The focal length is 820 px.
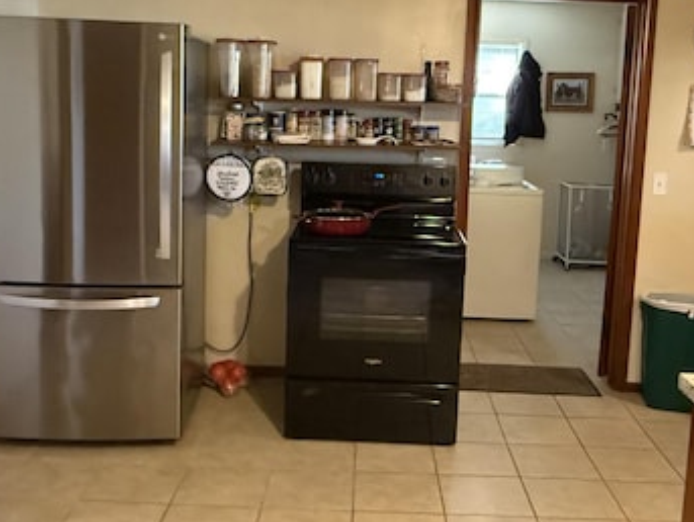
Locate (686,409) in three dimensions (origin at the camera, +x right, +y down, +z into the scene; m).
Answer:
(1.57, 0.68, 3.80)

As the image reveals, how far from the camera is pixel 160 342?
3196 mm

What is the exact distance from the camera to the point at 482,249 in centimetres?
518

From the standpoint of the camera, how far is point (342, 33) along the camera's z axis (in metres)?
3.76

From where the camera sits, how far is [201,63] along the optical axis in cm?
341

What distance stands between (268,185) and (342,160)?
372 mm

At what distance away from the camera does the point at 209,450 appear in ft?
10.8

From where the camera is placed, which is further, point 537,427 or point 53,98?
point 537,427

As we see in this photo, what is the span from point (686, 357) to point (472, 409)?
101cm

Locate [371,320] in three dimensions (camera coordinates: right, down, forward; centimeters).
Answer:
(10, 24, 332)

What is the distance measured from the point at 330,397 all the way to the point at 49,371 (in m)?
1.10

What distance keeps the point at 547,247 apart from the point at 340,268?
426cm

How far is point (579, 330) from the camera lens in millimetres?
5085

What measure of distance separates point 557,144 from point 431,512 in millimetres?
4693

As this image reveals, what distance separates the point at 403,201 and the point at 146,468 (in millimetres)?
1613

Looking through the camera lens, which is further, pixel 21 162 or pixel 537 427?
pixel 537 427

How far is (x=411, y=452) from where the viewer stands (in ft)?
10.9

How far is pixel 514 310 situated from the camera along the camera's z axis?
5.22m

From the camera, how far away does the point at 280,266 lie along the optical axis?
3965mm

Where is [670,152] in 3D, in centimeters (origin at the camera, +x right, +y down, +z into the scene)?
(154, -51, 382)
